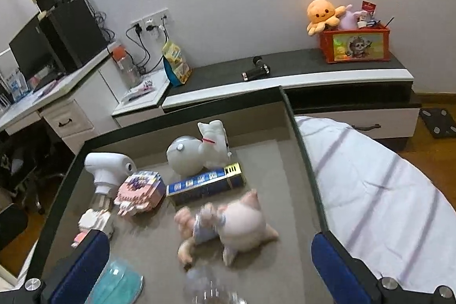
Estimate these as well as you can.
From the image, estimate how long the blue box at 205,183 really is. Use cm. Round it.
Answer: 8
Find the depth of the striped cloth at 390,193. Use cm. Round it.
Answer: 18
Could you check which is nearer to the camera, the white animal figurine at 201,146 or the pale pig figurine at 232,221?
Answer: pale pig figurine
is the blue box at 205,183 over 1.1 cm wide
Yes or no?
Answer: Yes
